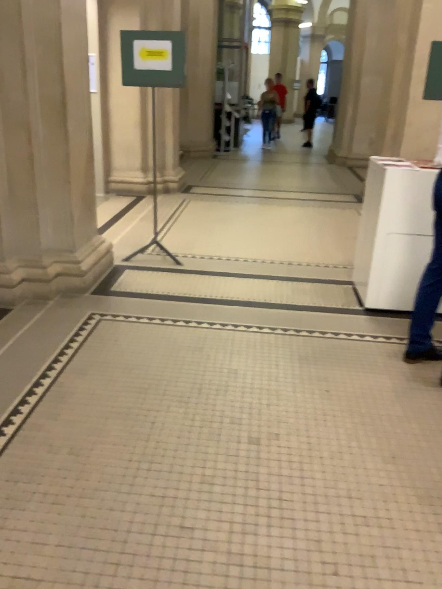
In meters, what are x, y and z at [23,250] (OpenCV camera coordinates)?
(-1.35, -0.30, 3.60)

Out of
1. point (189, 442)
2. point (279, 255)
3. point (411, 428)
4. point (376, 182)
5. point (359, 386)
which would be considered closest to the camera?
point (189, 442)

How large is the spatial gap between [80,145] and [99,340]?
4.73 feet

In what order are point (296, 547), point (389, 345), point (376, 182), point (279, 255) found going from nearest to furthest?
point (296, 547), point (389, 345), point (376, 182), point (279, 255)

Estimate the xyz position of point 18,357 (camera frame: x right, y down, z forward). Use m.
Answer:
(-1.10, 0.34, 2.87)

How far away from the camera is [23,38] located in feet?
10.5

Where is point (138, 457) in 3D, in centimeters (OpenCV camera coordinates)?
(-34, 66, 215)

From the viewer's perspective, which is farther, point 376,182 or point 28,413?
point 376,182

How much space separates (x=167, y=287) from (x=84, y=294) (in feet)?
1.99

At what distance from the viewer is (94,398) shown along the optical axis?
253cm

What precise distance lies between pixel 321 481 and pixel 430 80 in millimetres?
3266

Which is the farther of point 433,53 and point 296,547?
point 433,53

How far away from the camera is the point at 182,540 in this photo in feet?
5.81

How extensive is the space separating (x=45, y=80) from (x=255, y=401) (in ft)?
7.97

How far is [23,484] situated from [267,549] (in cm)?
93

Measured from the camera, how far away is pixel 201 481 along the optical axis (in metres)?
2.03

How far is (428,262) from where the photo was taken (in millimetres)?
3016

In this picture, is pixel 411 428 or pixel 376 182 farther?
pixel 376 182

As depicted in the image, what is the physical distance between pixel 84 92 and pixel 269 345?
214cm

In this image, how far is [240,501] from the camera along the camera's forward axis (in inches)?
76.6

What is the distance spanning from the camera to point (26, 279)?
3.54m

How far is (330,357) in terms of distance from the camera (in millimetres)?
3019

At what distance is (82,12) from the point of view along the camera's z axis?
3402 mm
